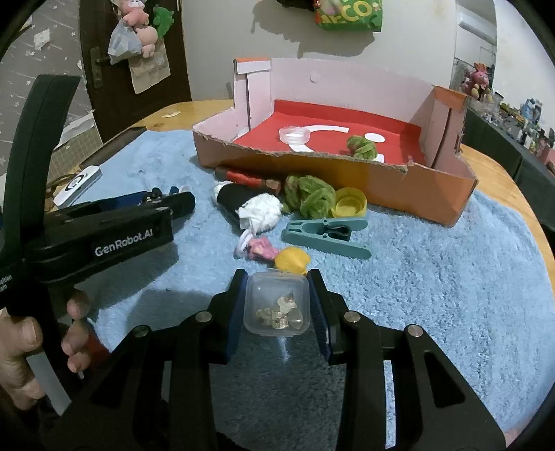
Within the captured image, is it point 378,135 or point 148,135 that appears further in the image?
point 148,135

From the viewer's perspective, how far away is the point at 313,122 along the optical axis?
31.5cm

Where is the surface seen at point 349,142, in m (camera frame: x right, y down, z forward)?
(0.086, -0.094, 0.222)

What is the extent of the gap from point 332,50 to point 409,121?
0.968 meters

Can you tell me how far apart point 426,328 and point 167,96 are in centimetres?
165.2

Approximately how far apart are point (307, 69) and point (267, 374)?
38.6cm

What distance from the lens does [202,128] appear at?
20.9cm

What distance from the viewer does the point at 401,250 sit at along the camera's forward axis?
0.463ft

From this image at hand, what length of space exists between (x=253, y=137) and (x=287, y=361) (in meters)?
0.266

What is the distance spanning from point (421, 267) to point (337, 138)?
21.1 centimetres

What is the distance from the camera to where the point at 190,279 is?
135mm

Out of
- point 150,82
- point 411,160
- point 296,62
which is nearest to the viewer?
point 411,160

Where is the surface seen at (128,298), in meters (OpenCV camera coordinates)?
(-0.108, 0.055, 0.123)

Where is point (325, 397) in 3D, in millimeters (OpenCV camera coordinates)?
(26, 91, 82)

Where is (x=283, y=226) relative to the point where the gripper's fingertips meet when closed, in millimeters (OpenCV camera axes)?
(6, -35, 35)

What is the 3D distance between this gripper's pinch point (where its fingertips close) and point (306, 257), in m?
0.024

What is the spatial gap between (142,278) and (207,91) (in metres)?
1.586

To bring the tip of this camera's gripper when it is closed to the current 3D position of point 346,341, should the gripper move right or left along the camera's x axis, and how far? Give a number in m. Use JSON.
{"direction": "right", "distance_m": 0.025}

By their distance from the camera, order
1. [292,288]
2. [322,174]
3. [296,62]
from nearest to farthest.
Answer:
[292,288], [322,174], [296,62]

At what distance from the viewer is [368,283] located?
12.6 cm

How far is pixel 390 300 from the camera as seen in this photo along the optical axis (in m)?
0.116

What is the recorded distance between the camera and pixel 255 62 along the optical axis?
0.815 ft

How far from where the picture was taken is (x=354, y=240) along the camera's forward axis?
5.99 inches

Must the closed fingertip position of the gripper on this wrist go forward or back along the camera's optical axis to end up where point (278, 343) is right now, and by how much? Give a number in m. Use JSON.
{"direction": "back", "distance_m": 0.024}

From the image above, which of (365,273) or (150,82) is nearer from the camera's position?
(365,273)

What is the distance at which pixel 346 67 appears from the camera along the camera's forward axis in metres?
0.256

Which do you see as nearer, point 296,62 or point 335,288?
point 335,288
